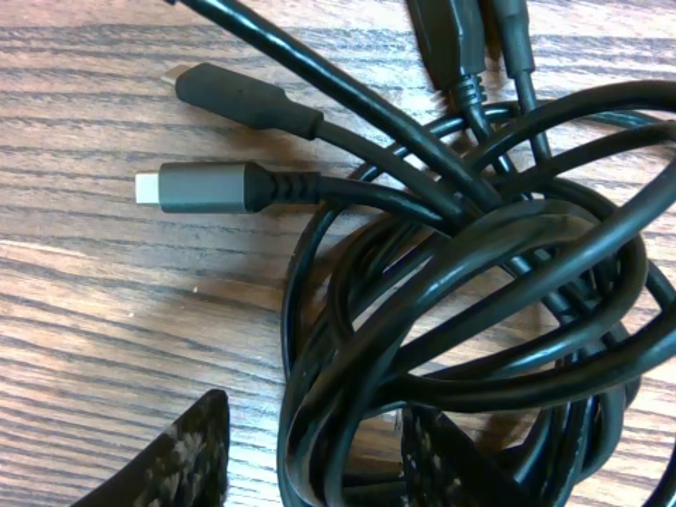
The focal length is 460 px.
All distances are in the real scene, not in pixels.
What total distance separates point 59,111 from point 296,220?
0.230 ft

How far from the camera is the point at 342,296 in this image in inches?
4.21

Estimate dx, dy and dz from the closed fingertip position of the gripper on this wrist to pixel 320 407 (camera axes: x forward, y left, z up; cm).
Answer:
(-1.8, -0.1, 0.8)

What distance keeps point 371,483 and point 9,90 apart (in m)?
0.145

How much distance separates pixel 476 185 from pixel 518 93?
0.141ft

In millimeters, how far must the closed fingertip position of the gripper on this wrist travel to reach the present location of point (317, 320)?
32

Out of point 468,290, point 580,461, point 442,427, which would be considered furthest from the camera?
point 468,290

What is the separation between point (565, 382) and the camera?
6.4 cm

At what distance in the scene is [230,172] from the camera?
0.327ft

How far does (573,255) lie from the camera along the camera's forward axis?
0.065 metres

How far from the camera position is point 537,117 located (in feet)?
0.326

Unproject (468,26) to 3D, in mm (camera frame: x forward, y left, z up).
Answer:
(114, -32, 56)

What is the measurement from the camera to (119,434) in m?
0.131

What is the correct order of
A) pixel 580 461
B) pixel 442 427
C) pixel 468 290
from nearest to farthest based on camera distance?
pixel 442 427
pixel 580 461
pixel 468 290

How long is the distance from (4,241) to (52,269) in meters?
0.015

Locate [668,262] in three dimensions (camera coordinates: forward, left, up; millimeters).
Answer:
(135, -96, -3)

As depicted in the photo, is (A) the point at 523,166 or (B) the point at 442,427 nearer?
(B) the point at 442,427

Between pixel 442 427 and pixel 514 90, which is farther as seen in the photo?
pixel 514 90

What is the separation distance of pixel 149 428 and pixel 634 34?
0.175 m

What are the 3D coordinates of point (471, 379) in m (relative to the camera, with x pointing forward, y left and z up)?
(0.074, -0.021, -0.020)

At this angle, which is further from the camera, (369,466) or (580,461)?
(369,466)

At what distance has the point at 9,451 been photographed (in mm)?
129

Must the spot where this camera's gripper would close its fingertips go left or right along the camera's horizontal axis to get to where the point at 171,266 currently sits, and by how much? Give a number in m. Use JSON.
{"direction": "left", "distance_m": 0.043}

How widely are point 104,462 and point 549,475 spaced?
0.402ft

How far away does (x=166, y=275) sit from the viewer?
127 mm

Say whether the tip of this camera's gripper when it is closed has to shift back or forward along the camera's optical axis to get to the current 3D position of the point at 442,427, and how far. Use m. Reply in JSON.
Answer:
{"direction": "back", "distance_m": 0.018}

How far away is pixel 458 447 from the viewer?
70mm
